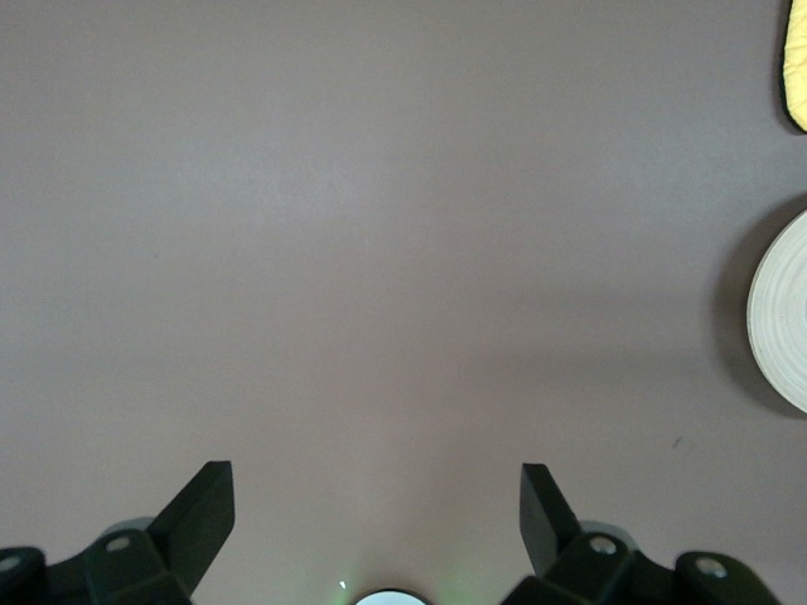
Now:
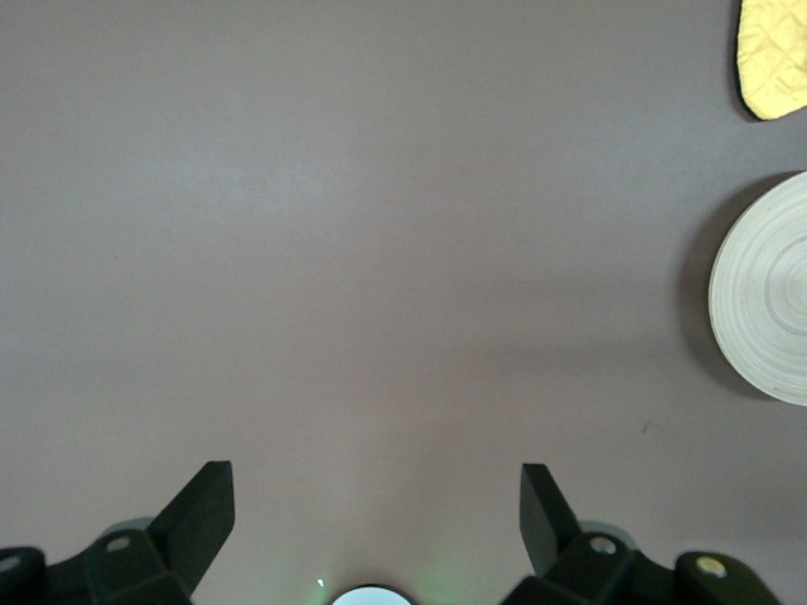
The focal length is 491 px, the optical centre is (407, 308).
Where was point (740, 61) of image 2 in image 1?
[787, 72]
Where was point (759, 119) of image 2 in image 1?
[804, 131]
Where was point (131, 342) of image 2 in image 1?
[167, 338]
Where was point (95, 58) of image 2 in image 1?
[144, 63]
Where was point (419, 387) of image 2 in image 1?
[447, 393]
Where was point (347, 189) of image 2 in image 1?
[383, 194]
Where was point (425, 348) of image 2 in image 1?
[455, 354]
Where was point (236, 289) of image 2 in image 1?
[270, 289]
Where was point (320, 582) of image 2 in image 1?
[342, 584]
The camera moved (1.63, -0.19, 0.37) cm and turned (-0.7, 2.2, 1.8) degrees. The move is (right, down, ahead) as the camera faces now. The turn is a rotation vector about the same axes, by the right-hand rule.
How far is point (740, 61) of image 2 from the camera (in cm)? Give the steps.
Same point in image 1: (787, 72)
Lens distortion: small
With the camera's turn undone = (787, 72) rotated by (0.7, -2.2, -1.8) degrees = (752, 60)
Parallax in x = 752 − 740 = 12 px
Pixels from centre = 752 − 407 = 345 px
Depth = (focal length × move right − pixels from centre × move ahead) ÷ parallax = (491 × 1.63 − 345 × 0.37) ÷ 12 = (800.33 − 127.65) ÷ 12 = 672.68 ÷ 12 = 56.1 cm
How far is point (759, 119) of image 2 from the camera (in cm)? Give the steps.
Same point in image 1: (804, 131)
Lens distortion: small
With the camera's turn undone = (804, 131) rotated by (0.7, -2.2, -1.8) degrees = (770, 118)
Parallax in x = 770 − 759 = 11 px
Pixels from centre = 770 − 407 = 363 px
Depth = (focal length × move right − pixels from centre × move ahead) ÷ parallax = (491 × 1.63 − 363 × 0.37) ÷ 11 = (800.33 − 134.31) ÷ 11 = 666.02 ÷ 11 = 60.5 cm
